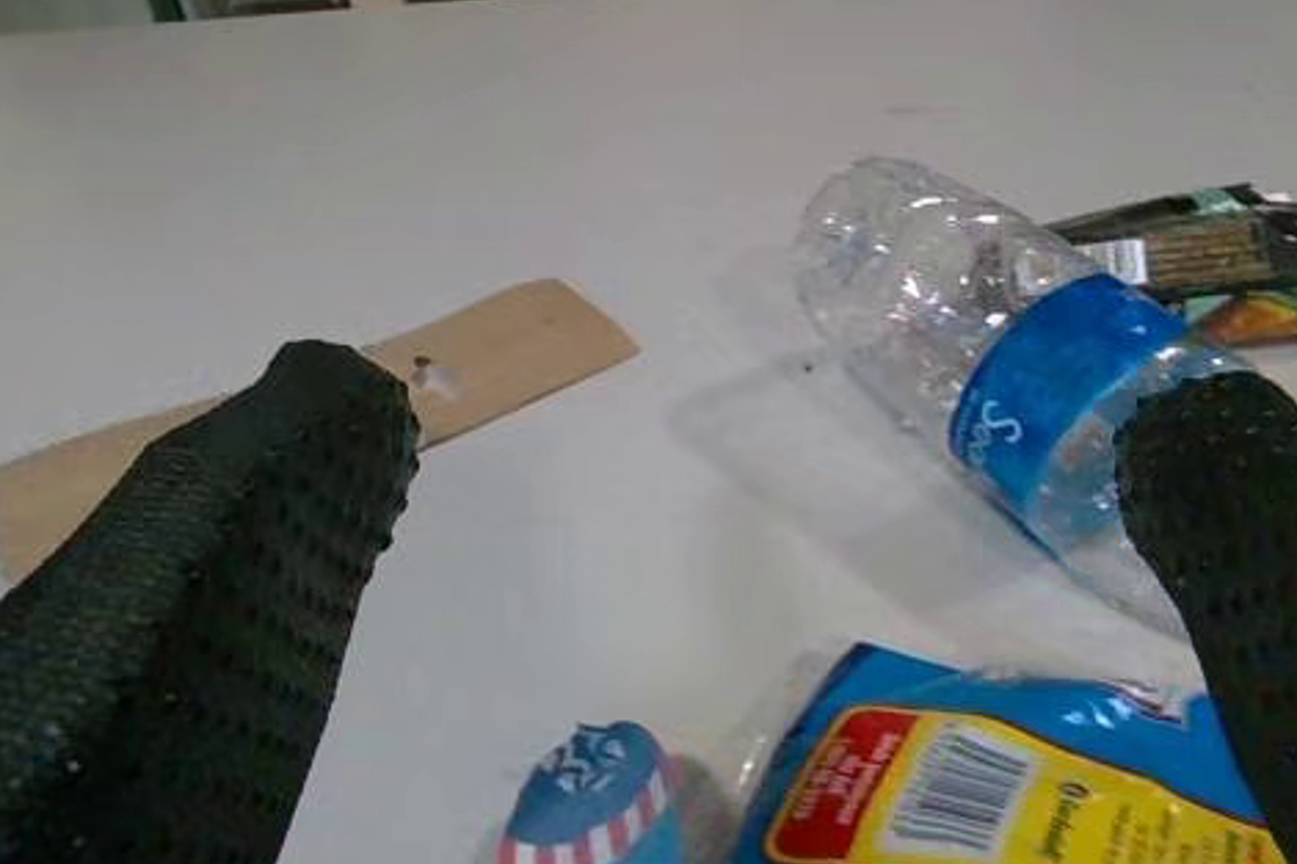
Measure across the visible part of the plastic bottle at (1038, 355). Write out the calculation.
Actual size ≈ 4.8 cm
Opposite edges: (964, 464), (1100, 266)
Size in pixels = √((1100 − 964)² + (464 − 266)²) = 240 px
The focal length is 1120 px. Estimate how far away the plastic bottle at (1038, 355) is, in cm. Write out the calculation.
Distance from the camera = focal length × actual size / size in pixels = 1120 × 4.8 / 240 = 22.4 cm
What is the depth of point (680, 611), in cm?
22.3
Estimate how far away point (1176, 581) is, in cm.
9.6
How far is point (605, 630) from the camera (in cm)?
22.0
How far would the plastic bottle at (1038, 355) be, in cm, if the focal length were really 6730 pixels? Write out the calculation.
Distance from the camera = focal length × actual size / size in pixels = 6730 × 4.8 / 240 = 134.6 cm
